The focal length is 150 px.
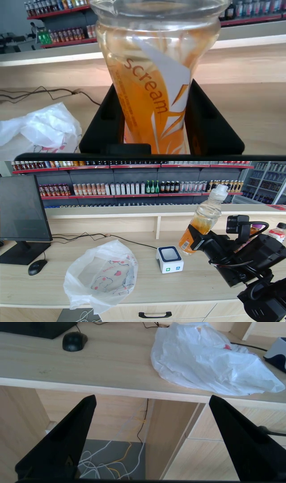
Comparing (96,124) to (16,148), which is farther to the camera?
(16,148)

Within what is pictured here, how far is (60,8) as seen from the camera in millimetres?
1817

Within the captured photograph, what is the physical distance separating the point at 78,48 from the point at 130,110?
20.53 inches

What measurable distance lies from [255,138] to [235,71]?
20.9cm

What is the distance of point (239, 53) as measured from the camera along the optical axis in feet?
1.33

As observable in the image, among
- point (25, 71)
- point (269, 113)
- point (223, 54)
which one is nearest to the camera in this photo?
point (269, 113)

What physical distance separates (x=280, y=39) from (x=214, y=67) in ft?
0.53

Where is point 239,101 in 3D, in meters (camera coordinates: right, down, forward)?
(0.259, 0.052, 0.386)

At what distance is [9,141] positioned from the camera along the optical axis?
39.0 centimetres

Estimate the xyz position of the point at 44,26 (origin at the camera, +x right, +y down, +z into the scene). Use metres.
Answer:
(-1.457, -0.842, 2.155)

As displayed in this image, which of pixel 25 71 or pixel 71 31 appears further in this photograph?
pixel 71 31

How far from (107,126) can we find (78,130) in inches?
13.40

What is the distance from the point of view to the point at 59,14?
6.611ft

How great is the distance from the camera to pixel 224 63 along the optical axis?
42.8 centimetres

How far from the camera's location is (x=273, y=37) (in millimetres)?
313

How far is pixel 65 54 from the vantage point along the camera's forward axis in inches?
19.05

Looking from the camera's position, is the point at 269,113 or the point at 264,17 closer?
the point at 269,113

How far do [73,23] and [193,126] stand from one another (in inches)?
93.39

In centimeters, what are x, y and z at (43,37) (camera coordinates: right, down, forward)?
(-127.8, -57.7, 186.5)

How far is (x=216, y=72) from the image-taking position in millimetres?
450

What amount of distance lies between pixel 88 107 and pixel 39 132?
0.480 ft

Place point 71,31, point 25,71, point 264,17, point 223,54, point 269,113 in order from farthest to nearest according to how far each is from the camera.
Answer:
point 71,31
point 264,17
point 25,71
point 223,54
point 269,113

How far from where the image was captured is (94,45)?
1.716 ft
